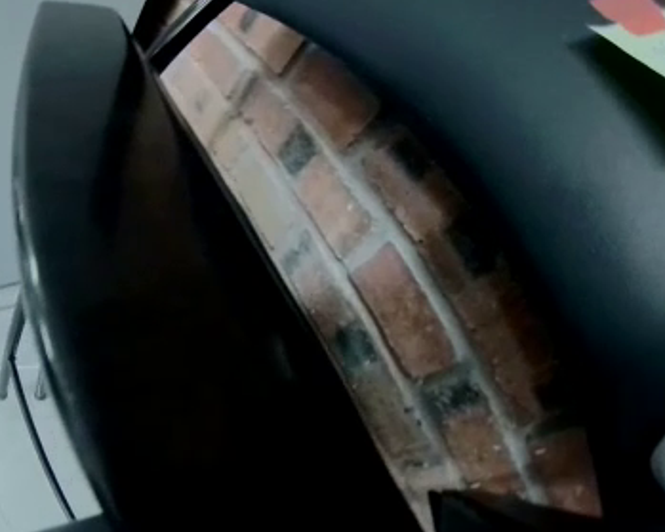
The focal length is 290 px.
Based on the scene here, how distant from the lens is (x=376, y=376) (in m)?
0.23

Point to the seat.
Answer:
[218, 437]

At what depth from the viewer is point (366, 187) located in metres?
0.23

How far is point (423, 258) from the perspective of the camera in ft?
0.68

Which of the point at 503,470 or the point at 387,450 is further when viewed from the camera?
the point at 387,450

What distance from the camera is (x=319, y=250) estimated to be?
264 millimetres

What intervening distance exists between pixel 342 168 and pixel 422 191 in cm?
7.2

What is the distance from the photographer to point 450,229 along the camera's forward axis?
0.20 m

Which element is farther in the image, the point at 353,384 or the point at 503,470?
the point at 353,384

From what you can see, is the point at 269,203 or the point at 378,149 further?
the point at 269,203

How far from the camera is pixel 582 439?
13.7 cm

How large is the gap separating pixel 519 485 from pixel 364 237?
234 millimetres

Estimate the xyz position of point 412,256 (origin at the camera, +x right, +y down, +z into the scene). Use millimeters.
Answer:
(58, -8, 213)

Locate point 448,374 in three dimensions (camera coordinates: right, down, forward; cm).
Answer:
(8.9, 7.7, 19.7)

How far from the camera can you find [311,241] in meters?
0.27

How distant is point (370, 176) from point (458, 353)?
149 millimetres

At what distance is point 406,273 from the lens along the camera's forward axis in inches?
8.51

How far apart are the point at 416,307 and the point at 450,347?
39 millimetres
